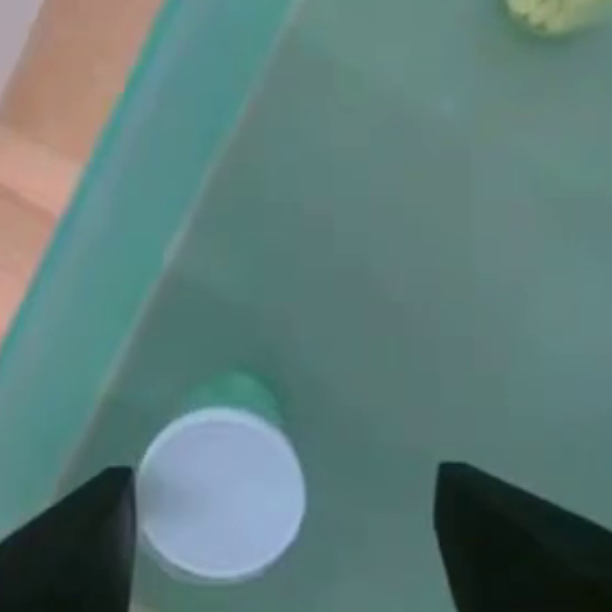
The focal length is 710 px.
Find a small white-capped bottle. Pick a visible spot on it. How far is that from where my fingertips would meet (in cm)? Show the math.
Where the fingertips would meet: at (300, 502), depth ≈ 10.9 cm
Small white-capped bottle: at (219, 495), depth ≈ 10.7 cm
Ahead = object depth - fingertip depth = 10.7 - 10.9 = -0.2 cm
Right of the fingertips ≈ -1.2 cm
Down from the fingertips ≈ -0.1 cm
Straight-line distance = √(ahead² + right² + down²) = √((-0.2)² + (-1.2)² + (-0.1)²) = 1.2 cm
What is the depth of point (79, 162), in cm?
17.0
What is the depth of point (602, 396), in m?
0.168
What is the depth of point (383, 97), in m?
0.162
